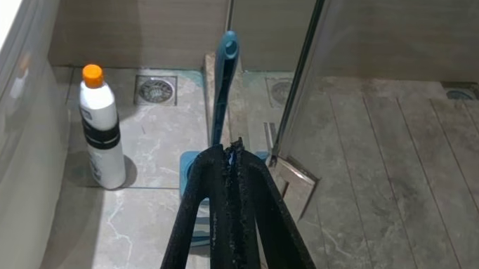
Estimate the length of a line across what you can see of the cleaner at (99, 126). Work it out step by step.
Physical size ≈ 6.1 cm
Edge pixels: (83, 129), (118, 123)
Size in the image = √((118 - 83)² + (129 - 123)²) = 36 px
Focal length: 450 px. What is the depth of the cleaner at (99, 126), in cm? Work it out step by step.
Distance from the camera = focal length × physical size / size in the image = 450 × 6.1 / 36 = 76.2 cm
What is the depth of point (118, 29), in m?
1.026
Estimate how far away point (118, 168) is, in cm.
85.8
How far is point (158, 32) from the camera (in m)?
1.032
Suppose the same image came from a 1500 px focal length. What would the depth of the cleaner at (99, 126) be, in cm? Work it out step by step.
Distance from the camera = focal length × physical size / size in the image = 1500 × 6.1 / 36 = 254.2 cm
